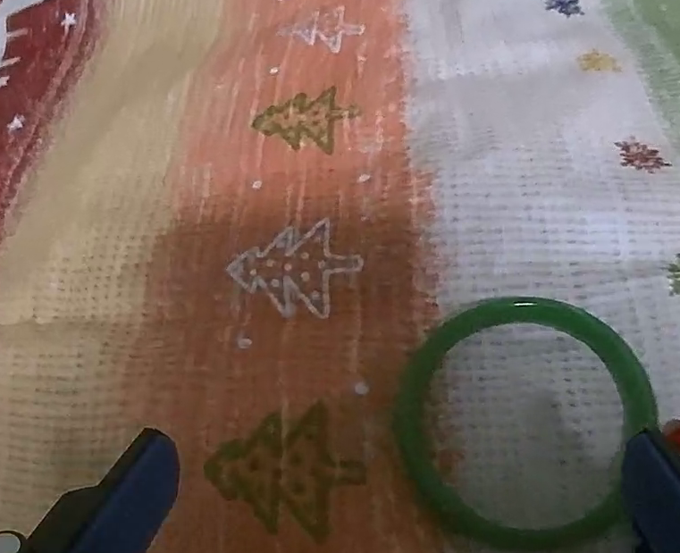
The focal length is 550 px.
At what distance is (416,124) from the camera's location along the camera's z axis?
0.207 meters

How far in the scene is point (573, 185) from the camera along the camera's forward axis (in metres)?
0.183

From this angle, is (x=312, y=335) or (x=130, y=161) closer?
(x=312, y=335)

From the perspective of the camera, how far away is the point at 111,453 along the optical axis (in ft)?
0.491

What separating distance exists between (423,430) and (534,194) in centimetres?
9.3

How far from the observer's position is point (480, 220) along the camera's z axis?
0.179m

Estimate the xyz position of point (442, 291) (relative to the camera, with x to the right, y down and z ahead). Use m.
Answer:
(0.031, 0.005, 0.166)

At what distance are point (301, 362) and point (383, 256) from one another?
44 mm

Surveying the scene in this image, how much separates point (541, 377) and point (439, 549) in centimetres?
5.7

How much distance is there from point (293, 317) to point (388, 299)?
0.097 feet

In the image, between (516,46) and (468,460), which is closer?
(468,460)

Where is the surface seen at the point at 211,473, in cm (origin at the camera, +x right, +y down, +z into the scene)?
(-3.7, 5.4, 14.3)

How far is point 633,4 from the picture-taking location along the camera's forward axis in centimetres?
24.8

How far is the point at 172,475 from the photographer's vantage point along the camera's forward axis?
0.105 m

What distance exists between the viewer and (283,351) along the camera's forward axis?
0.532ft

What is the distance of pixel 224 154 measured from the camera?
0.210 meters

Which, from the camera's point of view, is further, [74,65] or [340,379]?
[74,65]
